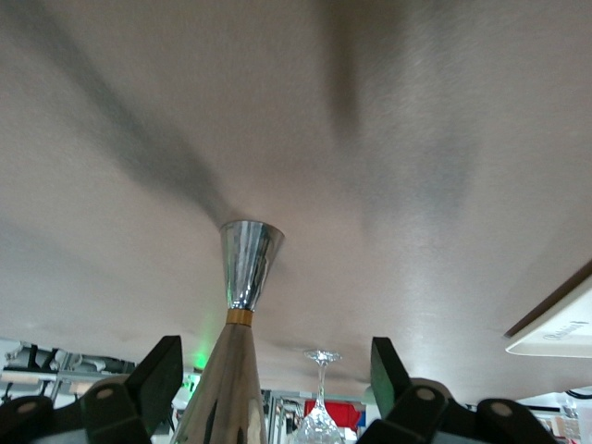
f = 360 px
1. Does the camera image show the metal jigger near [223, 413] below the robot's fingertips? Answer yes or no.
yes
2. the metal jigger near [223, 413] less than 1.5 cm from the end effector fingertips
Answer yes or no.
no
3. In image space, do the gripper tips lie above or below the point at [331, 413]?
above
